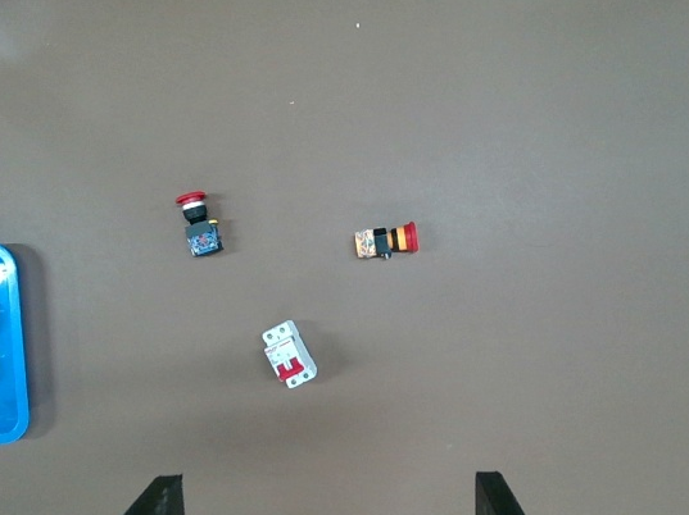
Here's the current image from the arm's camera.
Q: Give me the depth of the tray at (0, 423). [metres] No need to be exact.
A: Looks like 0.66 m.
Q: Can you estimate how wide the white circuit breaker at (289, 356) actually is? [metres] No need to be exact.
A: Somewhere near 0.04 m.
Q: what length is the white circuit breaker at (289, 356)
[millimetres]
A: It's about 74 mm long.
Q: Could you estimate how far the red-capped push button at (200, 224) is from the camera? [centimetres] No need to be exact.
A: It's 62 cm away.
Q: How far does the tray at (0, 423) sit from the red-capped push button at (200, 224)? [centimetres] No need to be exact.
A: About 39 cm, straight-line.
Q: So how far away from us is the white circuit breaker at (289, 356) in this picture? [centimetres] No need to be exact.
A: It's 59 cm away.
